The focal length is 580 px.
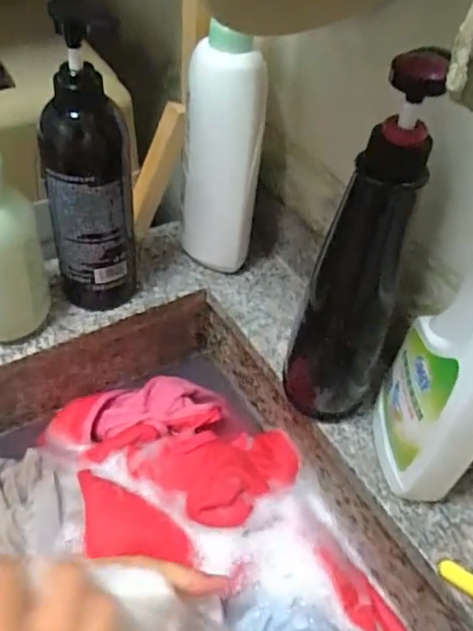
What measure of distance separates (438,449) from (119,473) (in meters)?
0.274

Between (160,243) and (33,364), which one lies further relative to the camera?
(160,243)

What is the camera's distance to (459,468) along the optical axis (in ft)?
1.267

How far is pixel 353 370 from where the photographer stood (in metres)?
0.441

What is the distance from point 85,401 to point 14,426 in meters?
0.067

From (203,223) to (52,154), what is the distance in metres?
0.171

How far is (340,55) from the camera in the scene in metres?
0.506

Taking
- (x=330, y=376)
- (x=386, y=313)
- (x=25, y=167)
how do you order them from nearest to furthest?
(x=386, y=313) → (x=330, y=376) → (x=25, y=167)

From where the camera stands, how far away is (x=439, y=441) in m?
0.371

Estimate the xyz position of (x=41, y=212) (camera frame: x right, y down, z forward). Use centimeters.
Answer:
(-18.6, -9.8, 54.0)

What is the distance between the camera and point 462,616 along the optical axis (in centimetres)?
38.6

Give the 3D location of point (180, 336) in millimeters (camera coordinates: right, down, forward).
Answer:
(-57, 21, 587)

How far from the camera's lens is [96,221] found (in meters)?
0.441

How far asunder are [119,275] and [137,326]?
0.228 feet

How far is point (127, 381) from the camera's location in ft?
1.934

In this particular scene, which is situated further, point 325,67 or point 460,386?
point 325,67

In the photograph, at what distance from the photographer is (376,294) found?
0.402 m

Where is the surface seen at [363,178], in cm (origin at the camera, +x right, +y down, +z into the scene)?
(7.6, -8.2, 34.8)

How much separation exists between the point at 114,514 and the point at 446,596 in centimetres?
26.1

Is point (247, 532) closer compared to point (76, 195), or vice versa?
point (76, 195)

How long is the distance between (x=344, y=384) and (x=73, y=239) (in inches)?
9.37

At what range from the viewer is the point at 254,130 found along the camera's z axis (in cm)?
46.3

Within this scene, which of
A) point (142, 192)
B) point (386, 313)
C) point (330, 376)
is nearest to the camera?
point (386, 313)
